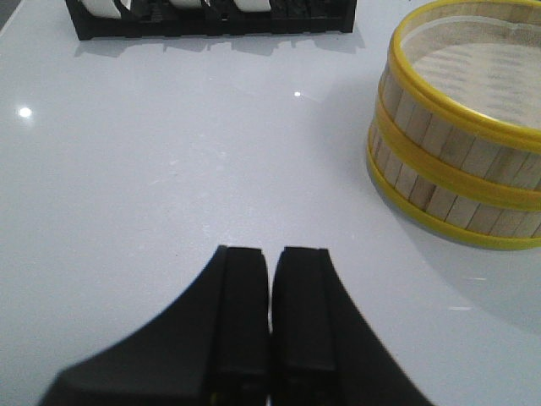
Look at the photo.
Seen from the camera, the spot at pixel <83, 46> lies further off than the spot at pixel <142, 286> by about 0.253 m.
The real-world distance between the spot at pixel <208, 36> and the spot at pixel <314, 113> is approximately 0.231 m.
Along the camera's viewing axis, the spot at pixel <427, 349> is 0.310 m out.
Between the spot at pixel <121, 308> and the spot at pixel <314, 113>, the one that lies farther from the camera is the spot at pixel <314, 113>.
Of the pair the spot at pixel <25, 287> and the spot at pixel <208, 36>, the one farther out is the spot at pixel <208, 36>.
The spot at pixel <121, 308> and the spot at pixel <142, 286> are 0.023 m apart.
